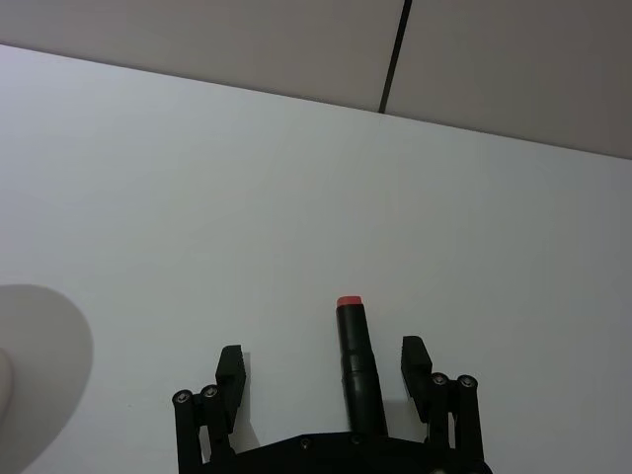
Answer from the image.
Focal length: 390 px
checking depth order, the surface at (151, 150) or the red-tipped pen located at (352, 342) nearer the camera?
The red-tipped pen located at (352, 342).
